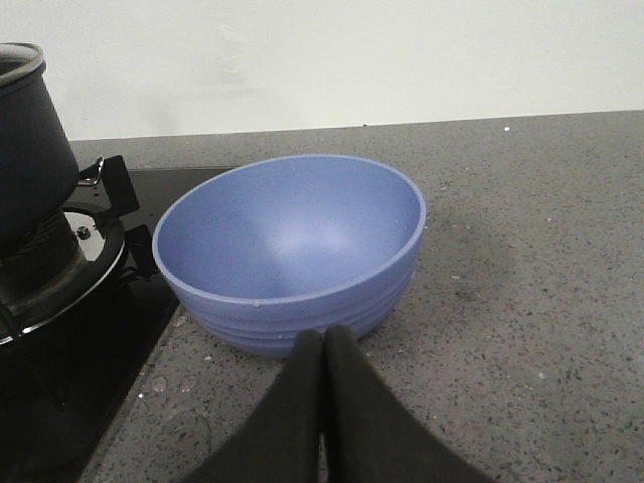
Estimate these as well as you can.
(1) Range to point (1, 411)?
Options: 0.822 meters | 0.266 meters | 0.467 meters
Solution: 0.266 meters
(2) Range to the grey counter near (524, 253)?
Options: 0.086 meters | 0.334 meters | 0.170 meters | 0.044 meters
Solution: 0.334 meters
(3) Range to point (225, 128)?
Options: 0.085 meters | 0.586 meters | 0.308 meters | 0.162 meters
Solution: 0.586 meters
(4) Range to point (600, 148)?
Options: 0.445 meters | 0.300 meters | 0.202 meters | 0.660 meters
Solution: 0.445 meters
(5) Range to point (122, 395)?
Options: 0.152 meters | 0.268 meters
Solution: 0.268 meters
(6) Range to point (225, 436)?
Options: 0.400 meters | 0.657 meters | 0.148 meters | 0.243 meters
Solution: 0.243 meters
